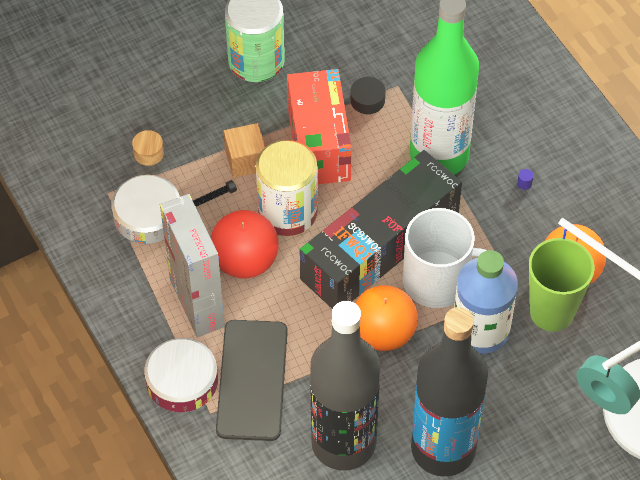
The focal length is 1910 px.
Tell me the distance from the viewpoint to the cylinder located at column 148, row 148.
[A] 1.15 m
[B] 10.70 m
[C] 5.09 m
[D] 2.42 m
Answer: [D] 2.42 m
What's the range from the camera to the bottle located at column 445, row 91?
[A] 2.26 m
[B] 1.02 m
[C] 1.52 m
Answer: [A] 2.26 m
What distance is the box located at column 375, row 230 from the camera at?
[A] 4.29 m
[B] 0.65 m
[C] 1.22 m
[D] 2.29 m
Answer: [D] 2.29 m
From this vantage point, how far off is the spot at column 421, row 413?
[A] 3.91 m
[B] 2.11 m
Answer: [B] 2.11 m
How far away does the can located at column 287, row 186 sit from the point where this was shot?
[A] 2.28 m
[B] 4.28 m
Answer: [A] 2.28 m
